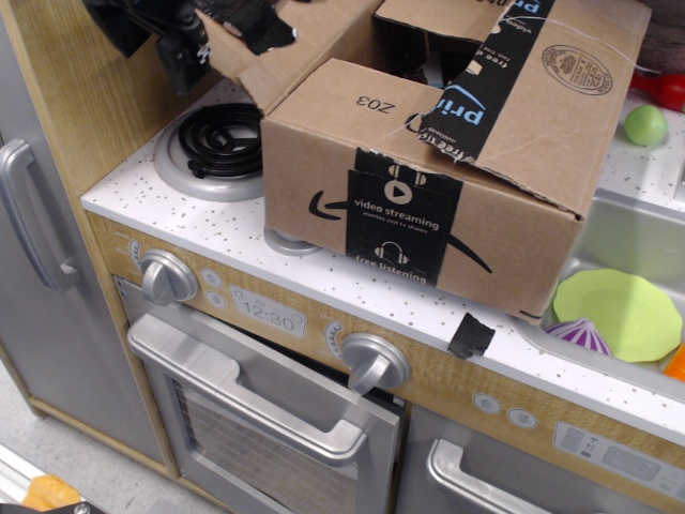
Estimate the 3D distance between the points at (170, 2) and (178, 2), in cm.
0.4
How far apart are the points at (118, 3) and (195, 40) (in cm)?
5.4
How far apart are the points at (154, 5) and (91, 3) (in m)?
0.05
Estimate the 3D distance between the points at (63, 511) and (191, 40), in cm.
24.4
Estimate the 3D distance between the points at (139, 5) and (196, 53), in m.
0.04
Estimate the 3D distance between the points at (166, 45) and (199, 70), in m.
0.03
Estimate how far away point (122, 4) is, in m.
0.37
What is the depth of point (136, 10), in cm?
36.1
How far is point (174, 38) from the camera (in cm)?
38.2
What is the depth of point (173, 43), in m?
0.38
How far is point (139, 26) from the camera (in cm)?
39.4
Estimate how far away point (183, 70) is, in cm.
37.8
